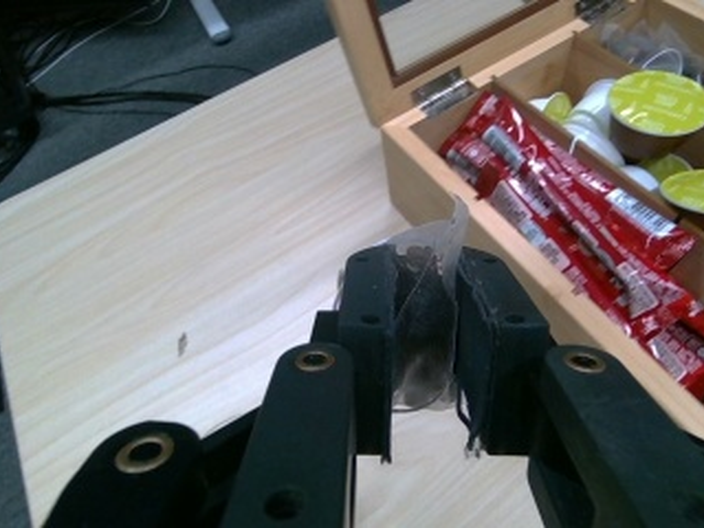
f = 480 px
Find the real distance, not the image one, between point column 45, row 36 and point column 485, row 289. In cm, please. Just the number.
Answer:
234.9
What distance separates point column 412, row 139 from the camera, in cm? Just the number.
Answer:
28.1
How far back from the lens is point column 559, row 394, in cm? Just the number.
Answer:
6.5
